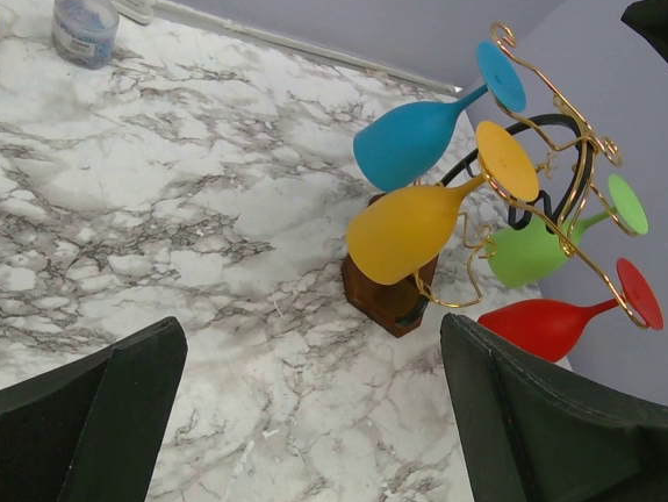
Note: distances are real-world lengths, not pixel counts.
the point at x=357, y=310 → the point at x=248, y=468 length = 232 mm
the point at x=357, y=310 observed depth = 581 mm
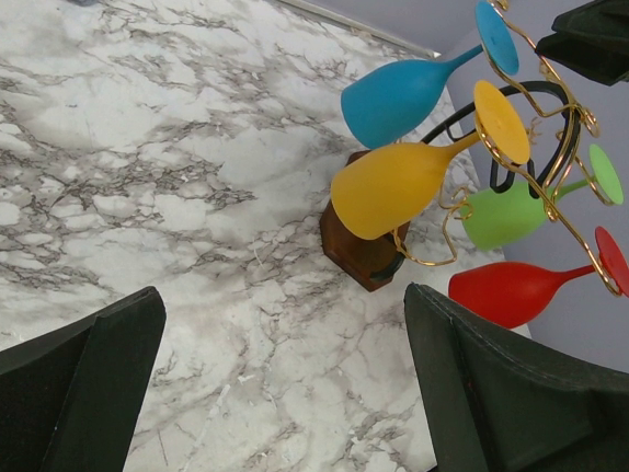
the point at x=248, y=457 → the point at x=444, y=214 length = 528 mm
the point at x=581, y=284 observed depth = 786 mm
